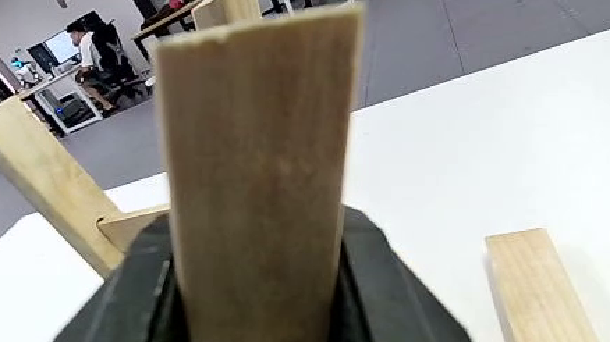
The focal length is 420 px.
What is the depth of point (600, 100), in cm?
34.7
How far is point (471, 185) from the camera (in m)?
0.34
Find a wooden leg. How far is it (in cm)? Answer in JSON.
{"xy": [254, 96], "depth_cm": 5.4}
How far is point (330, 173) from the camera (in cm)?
5.8
